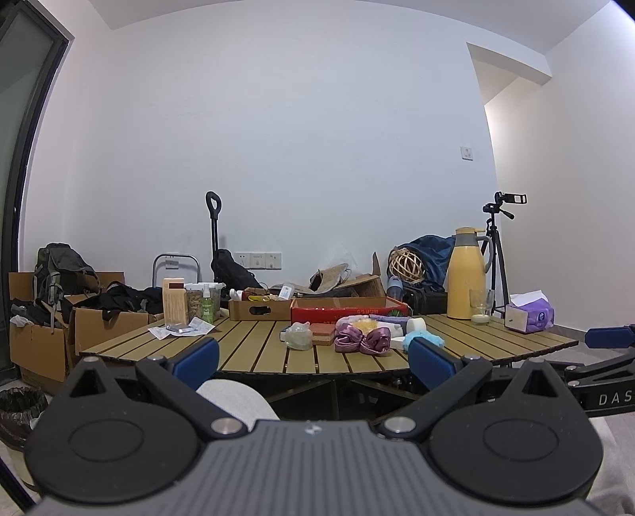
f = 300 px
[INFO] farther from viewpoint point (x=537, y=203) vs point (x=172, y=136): Point (x=537, y=203)
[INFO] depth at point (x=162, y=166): 5.0 feet
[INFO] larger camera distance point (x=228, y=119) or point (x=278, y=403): Point (x=228, y=119)
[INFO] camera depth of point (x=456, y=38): 5.2 feet
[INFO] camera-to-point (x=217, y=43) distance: 5.0 feet
